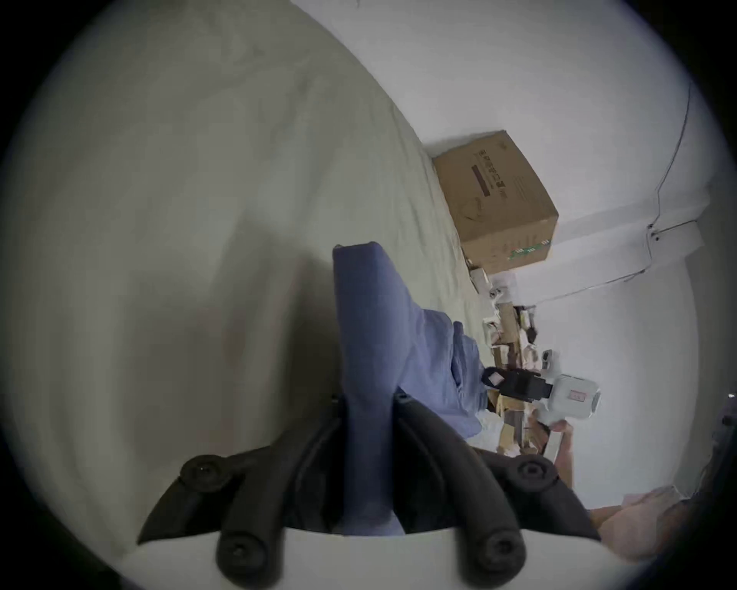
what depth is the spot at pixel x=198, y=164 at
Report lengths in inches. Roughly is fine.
It's roughly 3 inches from the lens.

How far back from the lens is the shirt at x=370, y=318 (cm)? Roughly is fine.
It's about 10 centimeters away.

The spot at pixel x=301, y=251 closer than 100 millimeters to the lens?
No

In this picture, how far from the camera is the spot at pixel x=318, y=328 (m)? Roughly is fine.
Its depth is about 0.13 meters.

